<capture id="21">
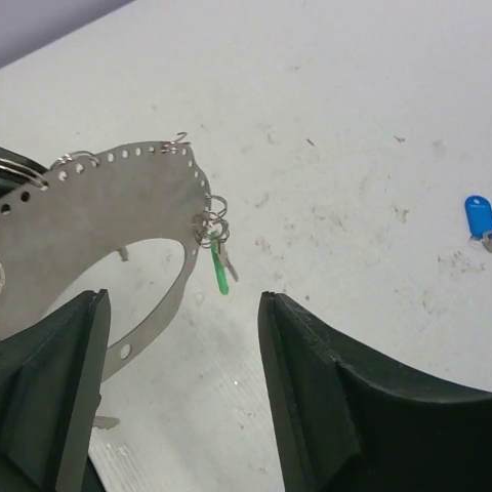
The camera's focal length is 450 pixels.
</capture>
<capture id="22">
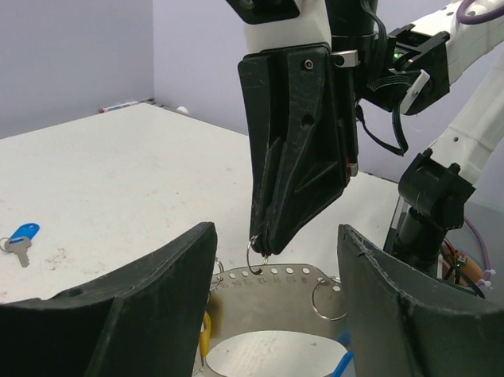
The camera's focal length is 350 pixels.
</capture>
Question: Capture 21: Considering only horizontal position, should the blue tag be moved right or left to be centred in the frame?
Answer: Left

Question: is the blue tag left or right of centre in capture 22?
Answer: Left

